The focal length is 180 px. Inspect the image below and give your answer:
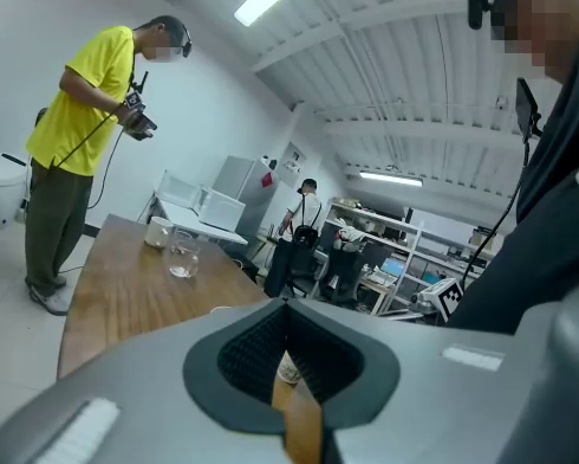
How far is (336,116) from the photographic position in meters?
2.470

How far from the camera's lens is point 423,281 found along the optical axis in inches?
98.90

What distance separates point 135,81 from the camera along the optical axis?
1.026 metres

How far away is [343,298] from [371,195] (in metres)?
2.881

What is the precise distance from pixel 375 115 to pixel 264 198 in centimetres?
194.8

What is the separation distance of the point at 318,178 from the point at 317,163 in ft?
1.541

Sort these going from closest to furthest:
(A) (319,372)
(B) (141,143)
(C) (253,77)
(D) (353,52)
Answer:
(A) (319,372)
(D) (353,52)
(B) (141,143)
(C) (253,77)

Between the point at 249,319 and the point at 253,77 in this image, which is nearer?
the point at 249,319

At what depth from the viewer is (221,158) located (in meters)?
1.991

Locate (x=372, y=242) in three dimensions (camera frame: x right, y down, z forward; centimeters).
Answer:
(160.8, 21.8, 330.7)

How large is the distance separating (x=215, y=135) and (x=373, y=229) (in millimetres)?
3307

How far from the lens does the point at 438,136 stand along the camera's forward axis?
5.366 ft

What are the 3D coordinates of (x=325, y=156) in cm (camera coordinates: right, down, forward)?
(74.3, -150.8, 336.7)

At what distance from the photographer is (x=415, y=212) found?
512.3 centimetres

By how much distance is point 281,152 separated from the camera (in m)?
2.379

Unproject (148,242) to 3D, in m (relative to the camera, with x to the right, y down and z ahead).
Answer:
(-0.531, 0.052, 0.568)

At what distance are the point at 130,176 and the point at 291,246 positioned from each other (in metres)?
1.851

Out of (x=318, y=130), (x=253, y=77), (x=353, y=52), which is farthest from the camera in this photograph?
(x=318, y=130)

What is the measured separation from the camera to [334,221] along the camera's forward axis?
12.266ft

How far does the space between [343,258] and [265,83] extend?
2.583 meters

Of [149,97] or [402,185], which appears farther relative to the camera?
[402,185]

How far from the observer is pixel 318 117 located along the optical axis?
263.8cm
